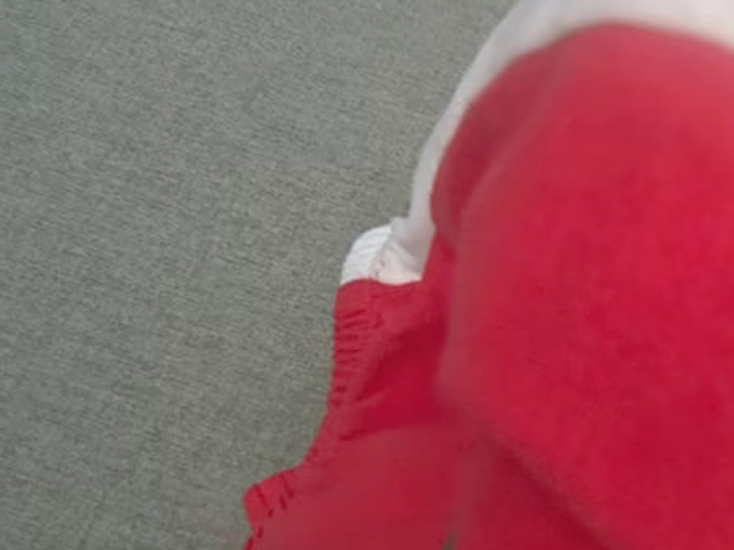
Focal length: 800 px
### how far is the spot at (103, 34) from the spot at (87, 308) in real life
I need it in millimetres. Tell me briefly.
The real-world distance between the spot at (87, 308) and the spot at (103, 34) is approximately 105 millimetres.

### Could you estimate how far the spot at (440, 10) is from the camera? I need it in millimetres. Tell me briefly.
Along the camera's viewing axis, the spot at (440, 10) is 300 millimetres out.

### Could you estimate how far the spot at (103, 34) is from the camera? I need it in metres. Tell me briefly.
In this image, the depth of the spot at (103, 34) is roughly 0.295 metres.

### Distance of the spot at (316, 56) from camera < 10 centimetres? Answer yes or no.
no

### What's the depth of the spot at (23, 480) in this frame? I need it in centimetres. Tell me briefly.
In camera coordinates, the spot at (23, 480) has a depth of 21.7 centimetres.

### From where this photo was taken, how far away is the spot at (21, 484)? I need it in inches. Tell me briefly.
The camera sees the spot at (21, 484) at a depth of 8.5 inches.

